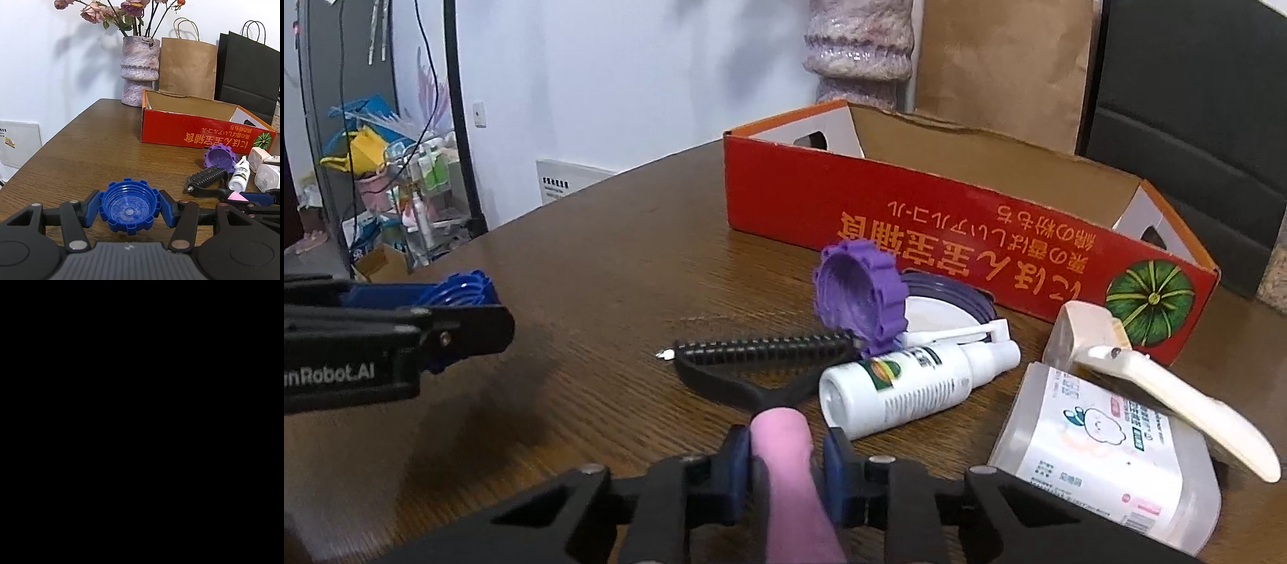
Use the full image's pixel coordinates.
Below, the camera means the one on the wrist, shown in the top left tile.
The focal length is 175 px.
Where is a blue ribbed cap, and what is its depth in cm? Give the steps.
Location: (129, 202)
Opposite edges: (100, 200), (158, 212)
Size in the image = √((158 − 100)² + (212 − 200)²) = 59 px
Real size ≈ 4.7 cm
Depth = focal length × real size / size in the image = 175 × 4.7 / 59 = 13.9 cm
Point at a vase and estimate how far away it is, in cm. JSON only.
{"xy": [139, 70], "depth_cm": 50.5}
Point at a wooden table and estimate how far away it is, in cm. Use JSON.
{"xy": [75, 158], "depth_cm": 28.1}
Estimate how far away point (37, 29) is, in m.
0.565
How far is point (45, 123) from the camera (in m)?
0.793
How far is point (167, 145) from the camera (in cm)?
34.3
